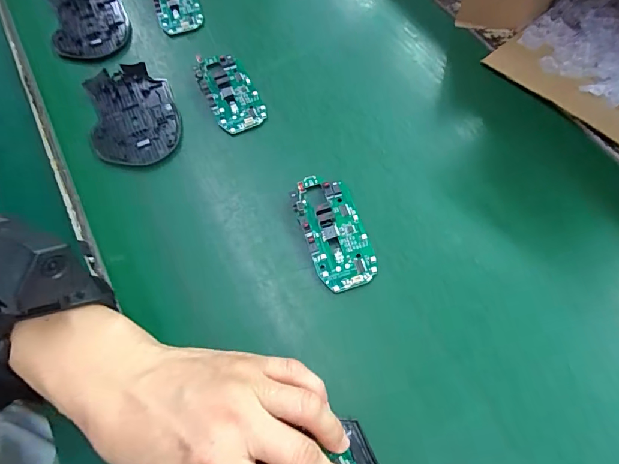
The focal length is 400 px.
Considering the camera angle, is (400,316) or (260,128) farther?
(260,128)

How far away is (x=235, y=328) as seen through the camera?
0.281 m

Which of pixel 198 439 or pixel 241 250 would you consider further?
pixel 241 250

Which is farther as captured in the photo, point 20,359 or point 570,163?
point 570,163

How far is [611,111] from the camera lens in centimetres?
33.6

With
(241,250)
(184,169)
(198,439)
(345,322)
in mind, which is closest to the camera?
(198,439)

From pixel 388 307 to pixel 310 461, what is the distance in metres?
0.115

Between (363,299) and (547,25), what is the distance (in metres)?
0.332

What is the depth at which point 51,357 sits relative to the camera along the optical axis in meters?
0.209

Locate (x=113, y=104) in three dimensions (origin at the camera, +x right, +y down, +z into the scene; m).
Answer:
(-0.173, -0.113, 0.369)

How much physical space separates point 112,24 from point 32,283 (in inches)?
12.64

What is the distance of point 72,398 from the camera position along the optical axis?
8.13 inches

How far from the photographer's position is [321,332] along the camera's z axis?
0.277m

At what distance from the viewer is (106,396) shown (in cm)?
20.4

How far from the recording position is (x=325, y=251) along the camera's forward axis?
30.2 centimetres

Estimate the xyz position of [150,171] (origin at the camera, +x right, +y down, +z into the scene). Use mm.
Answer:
(-132, -51, 344)

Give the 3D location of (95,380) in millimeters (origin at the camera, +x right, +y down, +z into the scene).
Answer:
(-106, 74, 208)

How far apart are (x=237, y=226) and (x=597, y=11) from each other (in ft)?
1.287

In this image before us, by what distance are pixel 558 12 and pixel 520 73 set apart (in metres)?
0.083

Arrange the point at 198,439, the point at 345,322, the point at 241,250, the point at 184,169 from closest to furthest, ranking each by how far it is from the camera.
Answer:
the point at 198,439, the point at 345,322, the point at 241,250, the point at 184,169

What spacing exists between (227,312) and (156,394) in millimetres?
88

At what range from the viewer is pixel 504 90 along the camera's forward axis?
0.366 metres

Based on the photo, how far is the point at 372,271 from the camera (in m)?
0.293
